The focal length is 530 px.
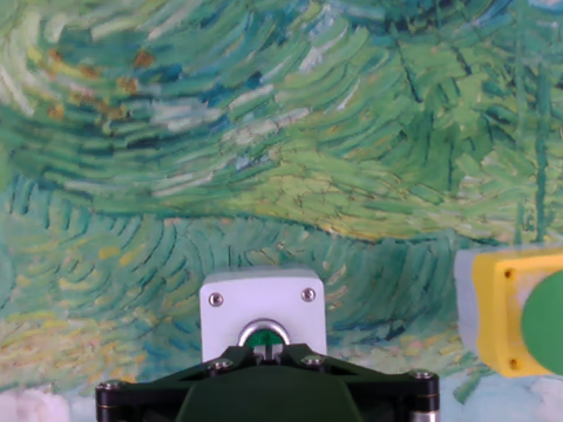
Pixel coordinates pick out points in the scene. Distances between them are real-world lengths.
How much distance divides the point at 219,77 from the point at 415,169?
0.165m

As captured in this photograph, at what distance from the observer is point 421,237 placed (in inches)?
16.45

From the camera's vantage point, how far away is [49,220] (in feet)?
1.327

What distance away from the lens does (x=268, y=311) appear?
34.1 cm

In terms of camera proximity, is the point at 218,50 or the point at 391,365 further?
the point at 391,365

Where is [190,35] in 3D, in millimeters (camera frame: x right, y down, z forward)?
(-67, -130, 394)

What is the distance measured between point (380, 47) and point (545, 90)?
0.131 metres

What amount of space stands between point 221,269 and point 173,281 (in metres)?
0.046

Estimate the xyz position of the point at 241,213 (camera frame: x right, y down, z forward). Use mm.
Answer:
(-32, 2, 411)

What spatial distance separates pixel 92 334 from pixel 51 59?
0.212 metres

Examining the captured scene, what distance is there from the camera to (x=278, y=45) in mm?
398

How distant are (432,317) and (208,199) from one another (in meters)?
0.200

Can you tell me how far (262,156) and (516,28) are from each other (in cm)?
21.3

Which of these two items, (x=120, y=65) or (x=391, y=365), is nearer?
(x=120, y=65)

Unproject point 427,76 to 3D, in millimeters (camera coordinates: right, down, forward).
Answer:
(110, -101, 405)

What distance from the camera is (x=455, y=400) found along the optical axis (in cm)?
43.1

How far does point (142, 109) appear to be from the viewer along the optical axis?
1.308 feet

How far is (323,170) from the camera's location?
410 millimetres

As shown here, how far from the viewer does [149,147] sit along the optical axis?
1.318 ft

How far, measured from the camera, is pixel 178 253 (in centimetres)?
41.2
